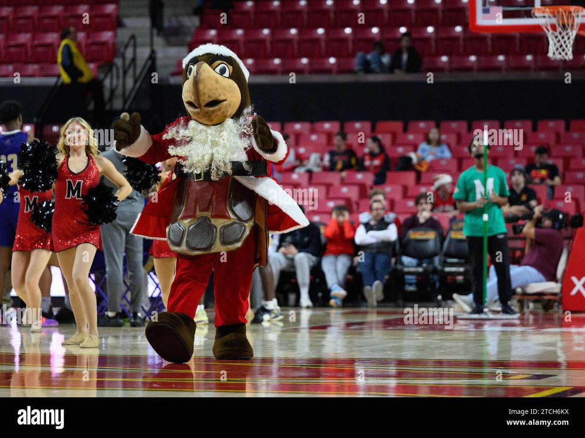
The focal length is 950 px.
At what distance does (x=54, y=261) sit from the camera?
9.20 m

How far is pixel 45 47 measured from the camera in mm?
16909

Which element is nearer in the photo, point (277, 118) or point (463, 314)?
point (463, 314)

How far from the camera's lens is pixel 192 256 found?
555 cm

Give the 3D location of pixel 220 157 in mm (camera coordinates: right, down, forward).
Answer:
(-420, -357, 5512)

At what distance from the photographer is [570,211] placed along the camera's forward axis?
12.6m

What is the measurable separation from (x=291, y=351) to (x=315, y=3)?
11.6m

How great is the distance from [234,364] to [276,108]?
10.6 meters

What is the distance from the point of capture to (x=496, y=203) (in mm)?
9108

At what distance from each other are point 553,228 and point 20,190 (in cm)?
579

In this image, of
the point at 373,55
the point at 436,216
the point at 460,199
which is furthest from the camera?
the point at 373,55

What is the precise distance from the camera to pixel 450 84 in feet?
49.5

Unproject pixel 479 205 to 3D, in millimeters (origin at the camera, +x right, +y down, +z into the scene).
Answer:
(1783, -130, 9038)

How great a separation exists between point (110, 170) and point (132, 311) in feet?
6.64

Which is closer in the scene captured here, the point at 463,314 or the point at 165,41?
the point at 463,314

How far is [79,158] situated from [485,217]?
3.99m

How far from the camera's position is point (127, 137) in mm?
5551

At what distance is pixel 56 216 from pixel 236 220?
190 cm

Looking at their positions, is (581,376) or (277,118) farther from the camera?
(277,118)

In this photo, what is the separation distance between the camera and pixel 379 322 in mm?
9031

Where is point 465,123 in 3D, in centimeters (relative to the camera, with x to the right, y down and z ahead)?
(267, -147, 1463)

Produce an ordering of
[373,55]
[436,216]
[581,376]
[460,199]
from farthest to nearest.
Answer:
[373,55]
[436,216]
[460,199]
[581,376]

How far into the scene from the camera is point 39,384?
457cm
